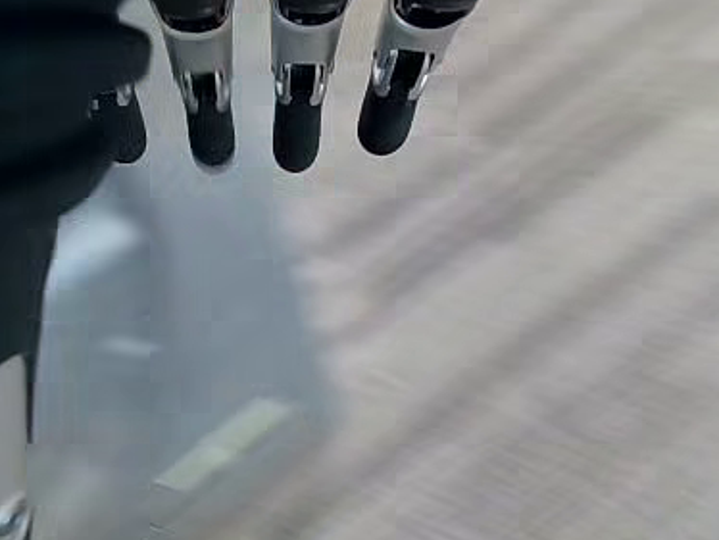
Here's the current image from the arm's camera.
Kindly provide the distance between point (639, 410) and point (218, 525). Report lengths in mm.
357 mm.
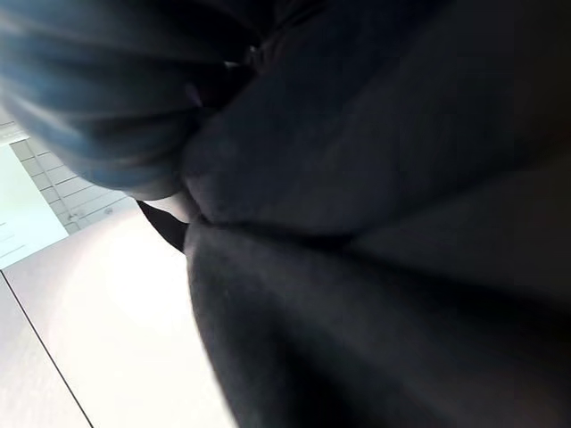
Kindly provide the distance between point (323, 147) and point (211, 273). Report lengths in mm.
47 mm.
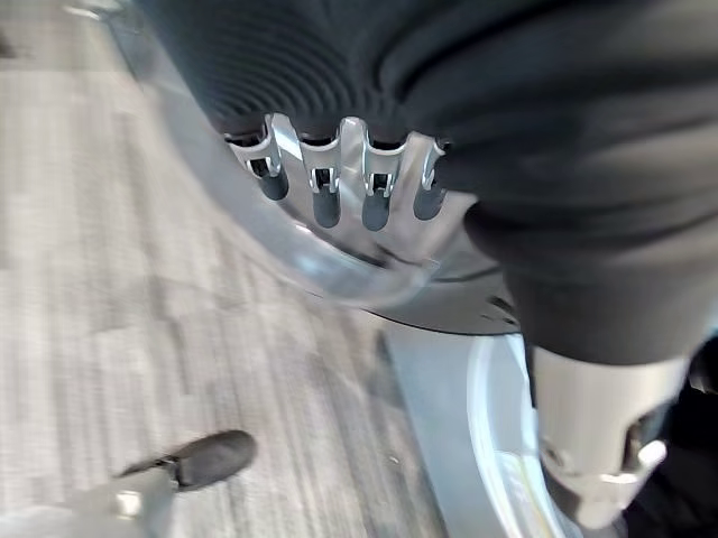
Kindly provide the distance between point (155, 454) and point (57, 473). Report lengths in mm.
117 mm.
